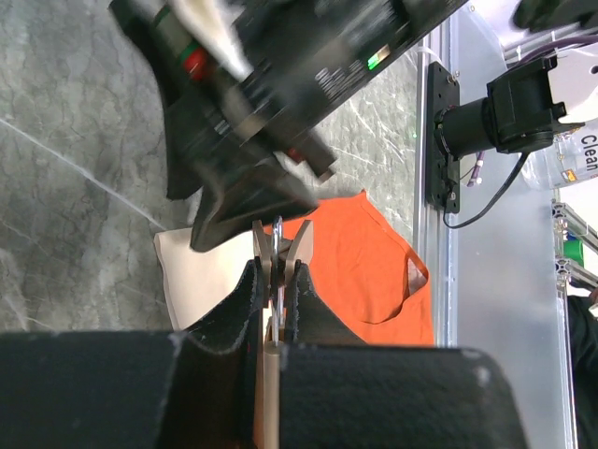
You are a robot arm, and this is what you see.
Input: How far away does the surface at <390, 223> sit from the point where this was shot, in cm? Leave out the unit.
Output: 39.5
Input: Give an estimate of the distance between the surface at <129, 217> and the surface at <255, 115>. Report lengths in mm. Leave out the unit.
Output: 137
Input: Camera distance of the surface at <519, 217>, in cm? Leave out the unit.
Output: 63.8
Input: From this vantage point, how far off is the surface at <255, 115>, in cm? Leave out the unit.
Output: 12.5
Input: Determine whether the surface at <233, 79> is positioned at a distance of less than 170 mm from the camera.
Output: yes
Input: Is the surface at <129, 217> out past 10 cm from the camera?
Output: yes
